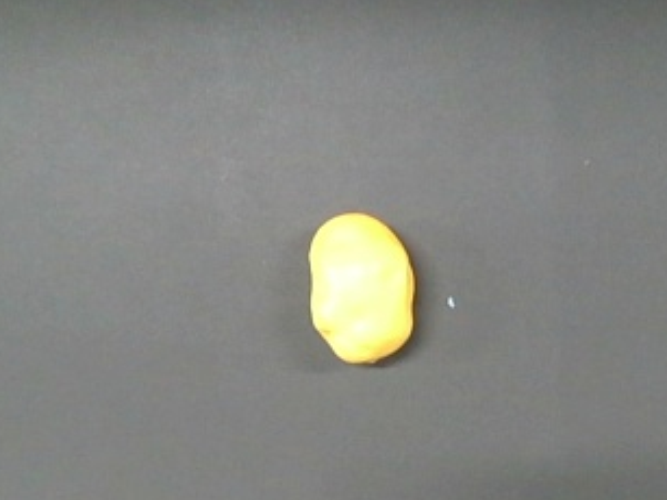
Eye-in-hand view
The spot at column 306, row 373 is 0cm above the work surface.
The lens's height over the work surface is 56cm.
